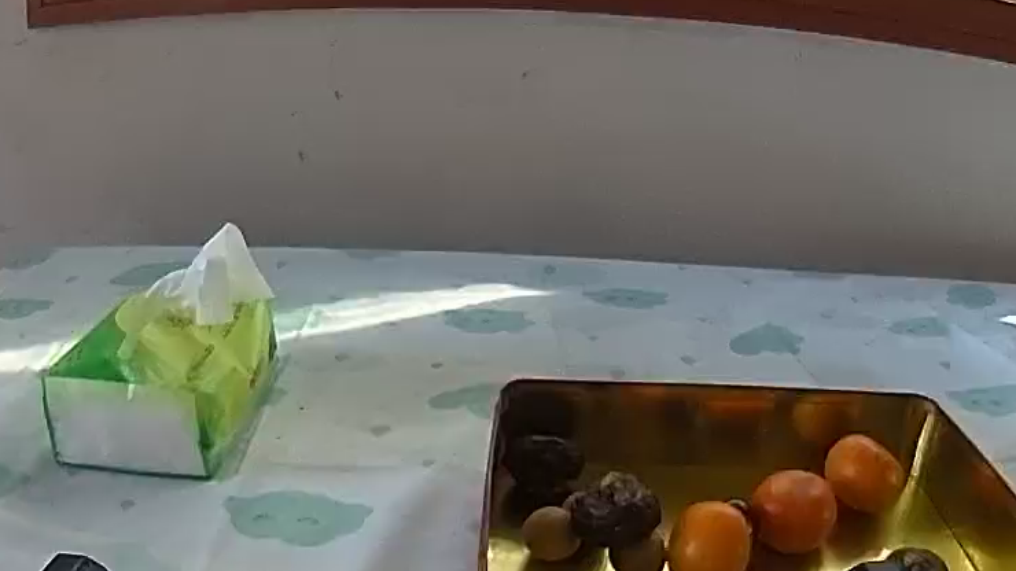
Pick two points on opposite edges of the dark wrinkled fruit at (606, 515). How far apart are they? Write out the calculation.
True size: about 3.5 cm
Edge pixels: (577, 530), (652, 493)
Apparent size = sqrt((652 - 577)^2 + (530 - 493)^2) = 84 px
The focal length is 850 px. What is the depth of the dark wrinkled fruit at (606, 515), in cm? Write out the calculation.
Depth = focal length * true size / apparent size = 850 * 3.5 / 84 = 35.4 cm
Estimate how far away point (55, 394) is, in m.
0.405
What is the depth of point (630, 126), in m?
0.818
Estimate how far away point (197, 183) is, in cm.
88.2
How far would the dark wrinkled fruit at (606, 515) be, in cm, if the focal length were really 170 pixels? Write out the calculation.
Depth = focal length * true size / apparent size = 170 * 3.5 / 84 = 7.1 cm
